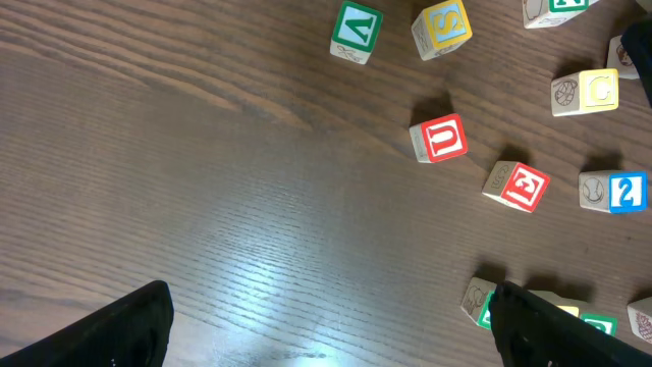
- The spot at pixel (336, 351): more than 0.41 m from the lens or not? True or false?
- false
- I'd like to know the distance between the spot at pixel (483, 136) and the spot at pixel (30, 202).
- roughly 0.373 m
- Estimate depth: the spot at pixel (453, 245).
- roughly 0.279 m
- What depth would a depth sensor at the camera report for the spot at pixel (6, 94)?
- roughly 0.257 m
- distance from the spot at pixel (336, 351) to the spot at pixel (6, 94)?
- roughly 0.337 m
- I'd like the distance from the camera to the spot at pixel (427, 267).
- roughly 0.280 m
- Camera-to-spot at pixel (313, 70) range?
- roughly 0.264 m
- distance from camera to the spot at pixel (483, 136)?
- roughly 0.272 m
